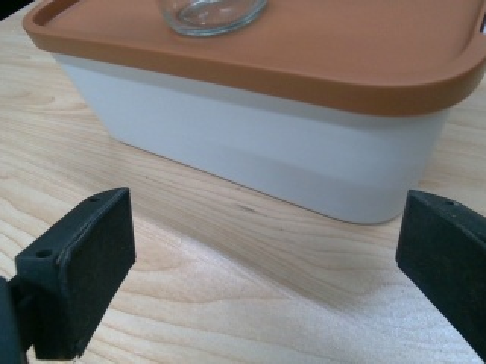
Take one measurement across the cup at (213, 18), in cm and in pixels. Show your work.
Real size ≈ 4.6 cm
Endpoints: (164, 18), (254, 18)
Size in pixels = 254 − 164 = 90 px
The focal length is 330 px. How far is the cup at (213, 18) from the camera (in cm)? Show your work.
Depth = focal length × real size ÷ size in pixels = 330 × 4.6 ÷ 90 = 16.9 cm
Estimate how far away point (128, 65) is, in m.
0.167
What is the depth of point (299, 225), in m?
0.188
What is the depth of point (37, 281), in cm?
6.2
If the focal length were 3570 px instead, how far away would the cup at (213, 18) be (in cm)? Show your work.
Depth = focal length × real size ÷ size in pixels = 3570 × 4.6 ÷ 90 = 182.5 cm
